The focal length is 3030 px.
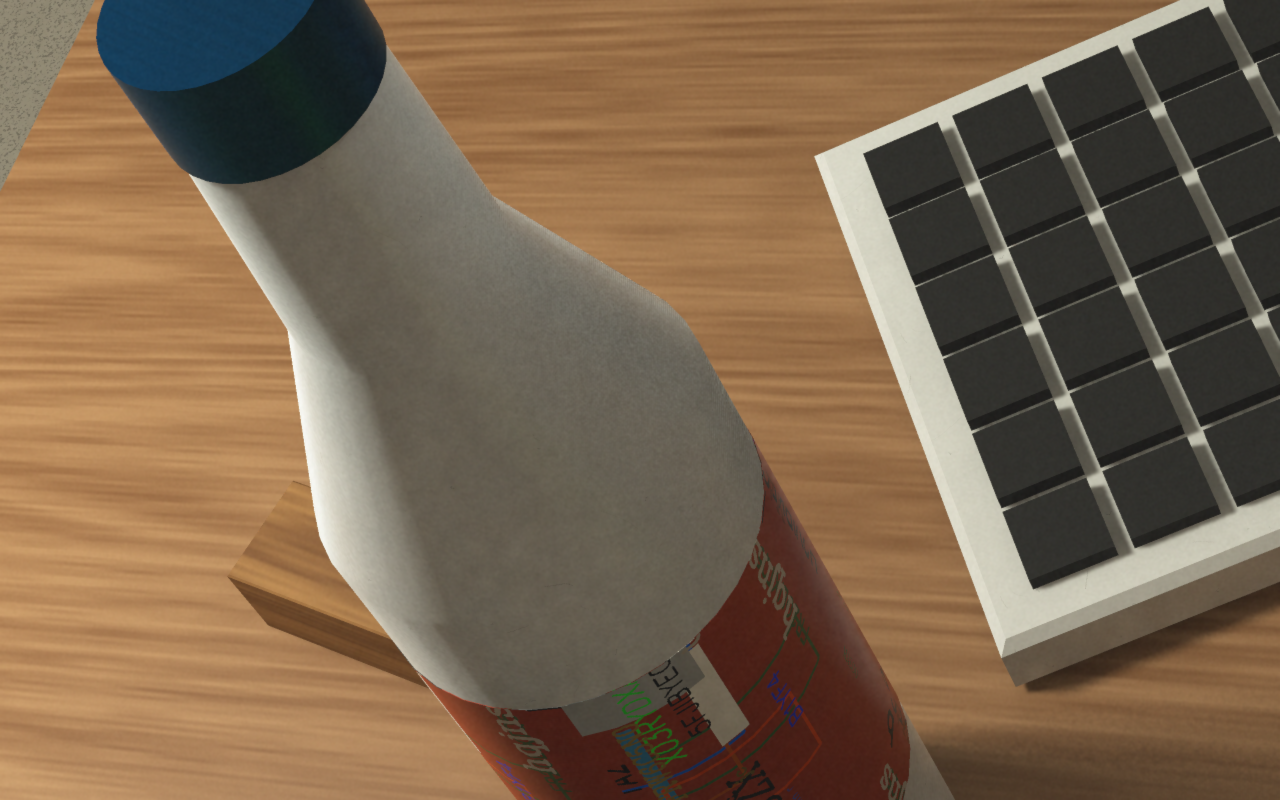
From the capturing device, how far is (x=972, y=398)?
555 millimetres

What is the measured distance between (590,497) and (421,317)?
0.120 ft

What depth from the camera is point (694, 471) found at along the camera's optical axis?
1.344ft

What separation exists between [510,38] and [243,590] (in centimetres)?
15.6

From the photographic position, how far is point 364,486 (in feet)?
1.313

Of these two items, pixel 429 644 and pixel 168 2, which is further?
pixel 429 644

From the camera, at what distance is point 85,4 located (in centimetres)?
181.2

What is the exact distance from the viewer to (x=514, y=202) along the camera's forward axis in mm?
651

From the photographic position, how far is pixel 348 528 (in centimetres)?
41.0

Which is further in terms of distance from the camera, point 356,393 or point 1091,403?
point 1091,403

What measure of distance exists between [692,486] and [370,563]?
0.045m

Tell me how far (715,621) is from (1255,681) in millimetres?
136

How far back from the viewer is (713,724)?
0.435 m

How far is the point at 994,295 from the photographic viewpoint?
0.568 m

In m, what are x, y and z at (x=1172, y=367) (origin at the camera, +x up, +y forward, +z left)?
(0.006, 0.547, -0.096)

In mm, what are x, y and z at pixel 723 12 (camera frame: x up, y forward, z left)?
(85, 663, -18)

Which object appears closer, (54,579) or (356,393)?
(356,393)
